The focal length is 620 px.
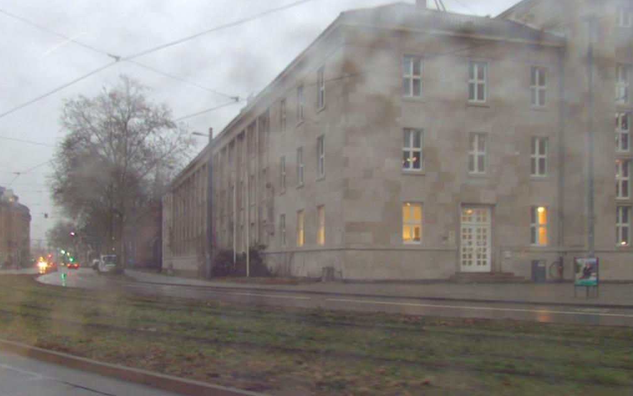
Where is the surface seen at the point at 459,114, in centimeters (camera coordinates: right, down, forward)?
(693, -396, 3243)

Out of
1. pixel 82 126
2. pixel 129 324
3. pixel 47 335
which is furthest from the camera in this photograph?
pixel 82 126

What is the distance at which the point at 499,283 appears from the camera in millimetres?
30460

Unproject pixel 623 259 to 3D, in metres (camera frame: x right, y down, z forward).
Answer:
(15.17, 3.10, 33.14)

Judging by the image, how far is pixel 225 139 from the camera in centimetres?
5429

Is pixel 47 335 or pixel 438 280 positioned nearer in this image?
pixel 47 335

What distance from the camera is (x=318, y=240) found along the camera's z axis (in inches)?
1296

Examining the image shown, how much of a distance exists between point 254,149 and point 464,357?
3843cm

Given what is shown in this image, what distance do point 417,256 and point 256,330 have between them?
19.6m

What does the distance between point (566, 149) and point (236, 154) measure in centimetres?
2543

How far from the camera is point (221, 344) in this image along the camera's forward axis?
961 cm

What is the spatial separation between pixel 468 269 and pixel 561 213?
5904 millimetres

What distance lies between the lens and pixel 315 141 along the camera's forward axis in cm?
3363

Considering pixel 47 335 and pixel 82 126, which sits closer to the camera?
pixel 47 335

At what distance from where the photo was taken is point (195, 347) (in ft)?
30.8

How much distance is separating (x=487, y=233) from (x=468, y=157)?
3.88m

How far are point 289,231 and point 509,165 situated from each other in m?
12.5

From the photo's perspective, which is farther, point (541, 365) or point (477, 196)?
point (477, 196)

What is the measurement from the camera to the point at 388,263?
99.3 ft

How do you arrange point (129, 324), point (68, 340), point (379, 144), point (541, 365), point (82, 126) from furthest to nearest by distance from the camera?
point (82, 126), point (379, 144), point (129, 324), point (68, 340), point (541, 365)

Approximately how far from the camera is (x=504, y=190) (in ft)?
108

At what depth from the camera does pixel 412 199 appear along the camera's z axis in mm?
31043

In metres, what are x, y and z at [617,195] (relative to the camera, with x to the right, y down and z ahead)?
(14.93, -0.02, 33.46)
